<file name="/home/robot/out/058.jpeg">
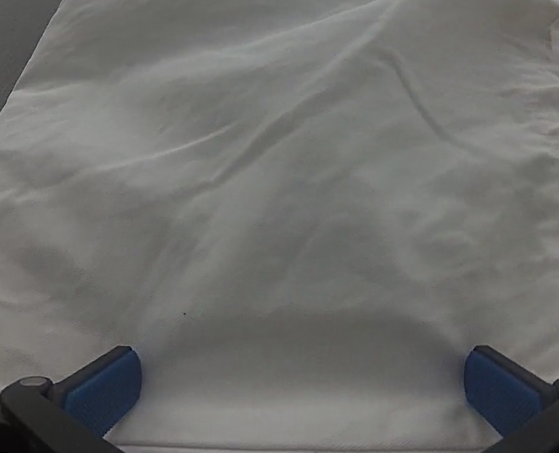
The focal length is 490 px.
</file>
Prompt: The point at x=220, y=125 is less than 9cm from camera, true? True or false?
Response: False

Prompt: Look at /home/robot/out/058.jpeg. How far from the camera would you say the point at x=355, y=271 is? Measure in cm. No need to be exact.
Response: 15

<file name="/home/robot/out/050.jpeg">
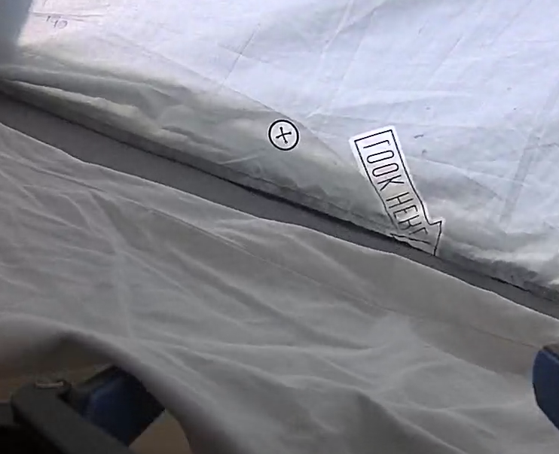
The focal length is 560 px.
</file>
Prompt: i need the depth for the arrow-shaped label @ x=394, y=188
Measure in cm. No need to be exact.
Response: 55

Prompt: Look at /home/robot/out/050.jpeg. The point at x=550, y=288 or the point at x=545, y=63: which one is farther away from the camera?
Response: point at x=550, y=288

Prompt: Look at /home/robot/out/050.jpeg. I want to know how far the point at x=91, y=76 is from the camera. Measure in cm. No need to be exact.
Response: 48

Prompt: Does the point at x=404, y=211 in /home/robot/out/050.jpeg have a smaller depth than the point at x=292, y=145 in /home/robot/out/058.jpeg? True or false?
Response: False

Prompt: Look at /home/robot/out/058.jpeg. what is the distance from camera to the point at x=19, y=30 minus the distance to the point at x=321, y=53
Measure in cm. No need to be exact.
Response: 7

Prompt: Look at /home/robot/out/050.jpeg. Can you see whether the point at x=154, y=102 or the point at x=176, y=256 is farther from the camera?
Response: point at x=154, y=102

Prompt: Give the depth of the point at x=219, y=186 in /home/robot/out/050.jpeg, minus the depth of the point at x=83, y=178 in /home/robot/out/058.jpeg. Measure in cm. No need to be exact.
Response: 31

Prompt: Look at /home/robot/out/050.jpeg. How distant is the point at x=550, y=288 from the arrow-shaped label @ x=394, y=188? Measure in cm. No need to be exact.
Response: 22

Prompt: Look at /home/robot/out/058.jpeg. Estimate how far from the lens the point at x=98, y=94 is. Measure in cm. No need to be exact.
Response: 20

